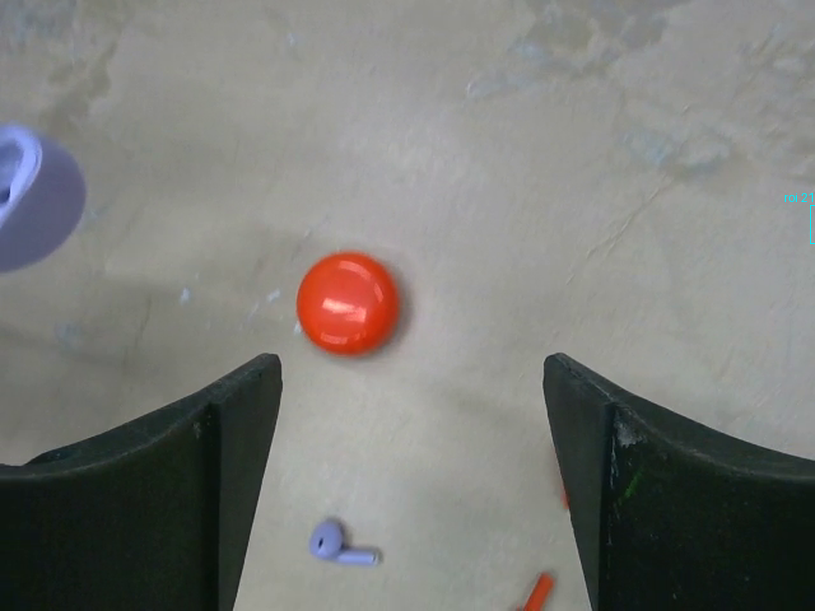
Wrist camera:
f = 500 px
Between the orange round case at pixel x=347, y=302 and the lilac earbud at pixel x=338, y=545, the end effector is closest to the orange round case.
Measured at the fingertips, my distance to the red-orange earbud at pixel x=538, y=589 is 129 millimetres.
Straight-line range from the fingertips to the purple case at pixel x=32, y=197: 124 millimetres.
